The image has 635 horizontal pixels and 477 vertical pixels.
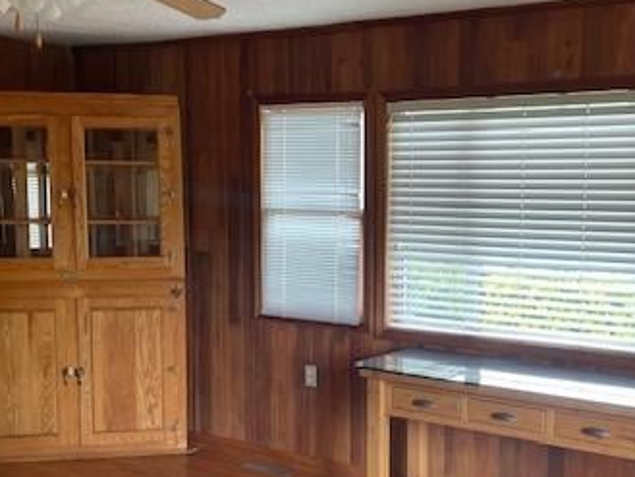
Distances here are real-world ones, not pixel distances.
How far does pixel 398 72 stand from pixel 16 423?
2.78 metres

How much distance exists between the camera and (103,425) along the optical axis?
4955 millimetres

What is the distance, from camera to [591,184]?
3.71 metres

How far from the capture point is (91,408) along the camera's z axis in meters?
4.95

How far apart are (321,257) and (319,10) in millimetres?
1253

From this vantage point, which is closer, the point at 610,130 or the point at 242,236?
the point at 610,130

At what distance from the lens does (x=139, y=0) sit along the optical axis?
3.97 m

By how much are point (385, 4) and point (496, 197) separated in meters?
0.99

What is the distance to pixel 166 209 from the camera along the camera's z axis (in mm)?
4964

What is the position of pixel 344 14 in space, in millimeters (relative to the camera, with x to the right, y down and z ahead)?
(132, -1042, 4203)

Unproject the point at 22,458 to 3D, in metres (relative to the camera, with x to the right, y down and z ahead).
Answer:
(-1.60, 1.20, 4.91)

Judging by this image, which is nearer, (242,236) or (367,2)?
(367,2)

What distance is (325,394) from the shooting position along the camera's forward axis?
15.2 feet

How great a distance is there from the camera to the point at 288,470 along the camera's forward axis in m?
4.68

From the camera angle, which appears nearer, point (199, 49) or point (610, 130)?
point (610, 130)

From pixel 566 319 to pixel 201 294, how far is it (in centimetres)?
220

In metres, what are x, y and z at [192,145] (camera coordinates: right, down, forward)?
(-0.70, -0.52, 5.12)

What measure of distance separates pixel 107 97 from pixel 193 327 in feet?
4.45

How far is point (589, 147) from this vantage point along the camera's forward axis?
12.2 ft

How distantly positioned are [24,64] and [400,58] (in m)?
2.35

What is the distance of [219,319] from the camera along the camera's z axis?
5069 mm
